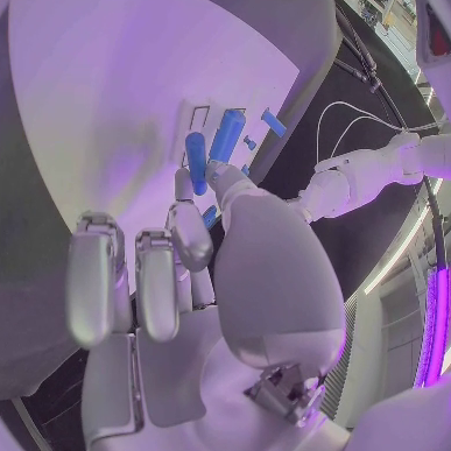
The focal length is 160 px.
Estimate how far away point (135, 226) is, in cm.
17.1
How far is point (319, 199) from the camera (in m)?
0.307
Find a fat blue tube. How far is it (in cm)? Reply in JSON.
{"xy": [233, 121], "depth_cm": 14.0}
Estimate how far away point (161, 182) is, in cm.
16.1
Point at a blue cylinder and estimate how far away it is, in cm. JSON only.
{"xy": [274, 122], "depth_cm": 22.2}
